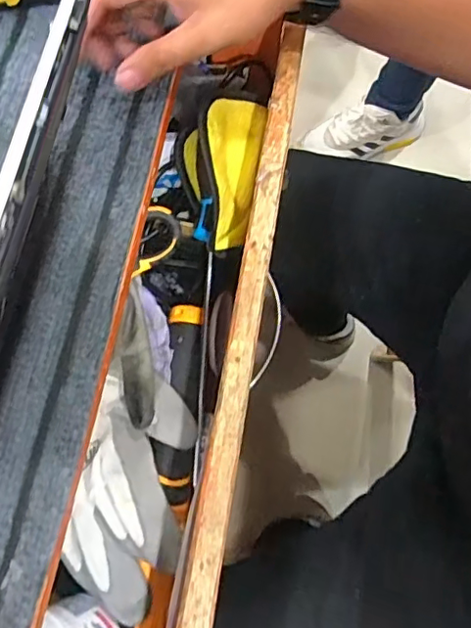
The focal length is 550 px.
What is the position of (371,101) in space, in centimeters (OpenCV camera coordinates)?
(26.9, -44.6, 105.1)

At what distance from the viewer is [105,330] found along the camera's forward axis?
1.117 feet

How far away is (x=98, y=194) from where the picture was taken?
1.157 feet

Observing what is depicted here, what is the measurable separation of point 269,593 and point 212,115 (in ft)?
1.344

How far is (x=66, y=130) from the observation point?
0.360 metres

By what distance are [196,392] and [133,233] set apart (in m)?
0.146

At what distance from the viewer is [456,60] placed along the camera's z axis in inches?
14.71

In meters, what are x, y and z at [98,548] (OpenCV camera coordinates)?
(-0.098, 0.150, 0.419)

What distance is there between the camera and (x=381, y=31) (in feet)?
1.164

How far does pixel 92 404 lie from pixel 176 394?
0.116 m

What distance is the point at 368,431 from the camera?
109.9cm

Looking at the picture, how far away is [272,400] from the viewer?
3.628 ft

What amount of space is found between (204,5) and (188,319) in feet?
0.817

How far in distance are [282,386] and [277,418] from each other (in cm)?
5.7

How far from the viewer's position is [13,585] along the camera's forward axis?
1.031 feet

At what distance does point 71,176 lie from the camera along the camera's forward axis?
0.356m

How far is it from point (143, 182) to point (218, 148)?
80 millimetres

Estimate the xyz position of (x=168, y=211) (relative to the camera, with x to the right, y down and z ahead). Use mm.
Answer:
(-57, -92, 438)
